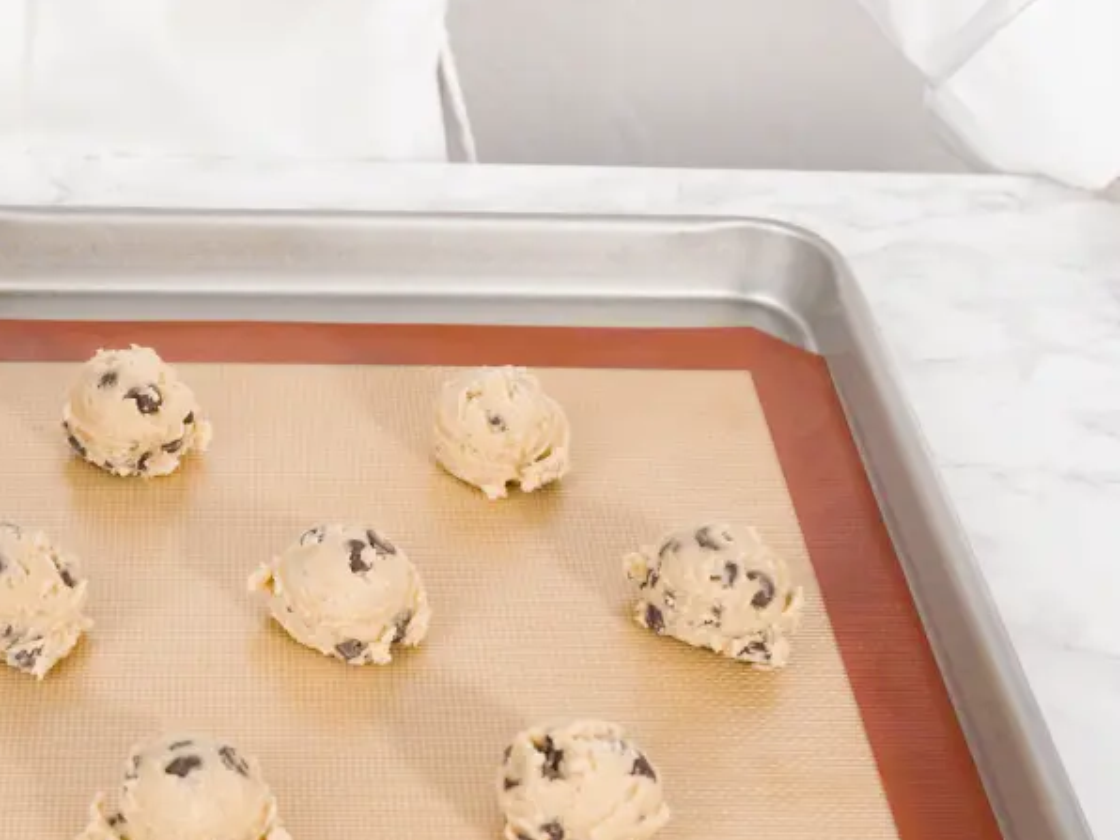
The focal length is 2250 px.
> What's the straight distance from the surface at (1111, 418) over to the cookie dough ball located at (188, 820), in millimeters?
328 mm
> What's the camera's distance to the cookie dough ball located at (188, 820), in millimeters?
531 mm
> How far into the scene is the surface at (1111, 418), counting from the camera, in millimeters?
682 mm
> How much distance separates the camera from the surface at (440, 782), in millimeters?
568 mm
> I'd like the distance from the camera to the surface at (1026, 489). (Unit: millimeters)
656 mm
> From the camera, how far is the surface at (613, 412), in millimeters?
669 mm
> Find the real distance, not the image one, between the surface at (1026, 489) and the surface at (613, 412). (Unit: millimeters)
122 mm
